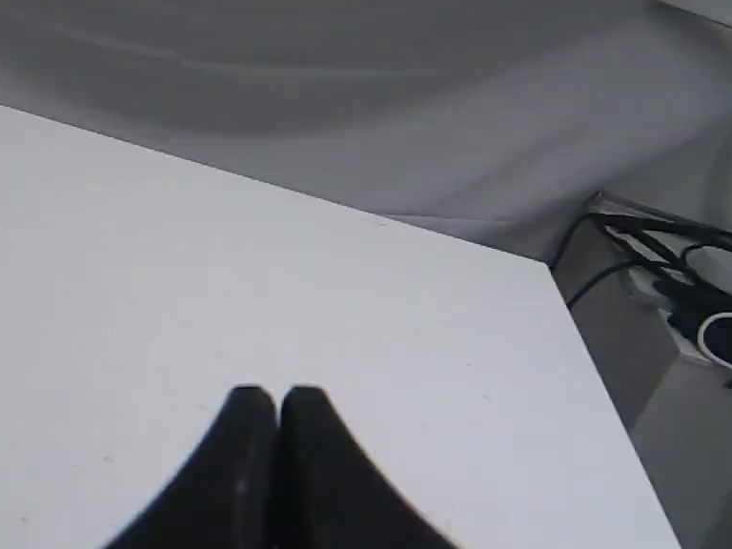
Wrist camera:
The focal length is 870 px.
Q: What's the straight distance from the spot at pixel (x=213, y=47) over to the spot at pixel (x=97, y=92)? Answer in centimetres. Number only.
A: 11.2
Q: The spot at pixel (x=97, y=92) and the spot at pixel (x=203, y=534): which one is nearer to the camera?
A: spot at pixel (x=203, y=534)
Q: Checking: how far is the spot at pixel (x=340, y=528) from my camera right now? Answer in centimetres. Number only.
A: 8.0
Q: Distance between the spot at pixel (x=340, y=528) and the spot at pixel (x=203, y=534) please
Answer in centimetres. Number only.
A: 1.2
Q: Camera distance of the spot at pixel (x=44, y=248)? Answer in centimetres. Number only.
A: 49.3
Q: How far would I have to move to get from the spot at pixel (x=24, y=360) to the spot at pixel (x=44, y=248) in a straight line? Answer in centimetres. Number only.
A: 10.4
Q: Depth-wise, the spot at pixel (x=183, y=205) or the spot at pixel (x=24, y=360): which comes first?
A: spot at pixel (x=24, y=360)
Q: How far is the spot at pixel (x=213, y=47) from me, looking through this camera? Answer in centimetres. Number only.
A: 74.9
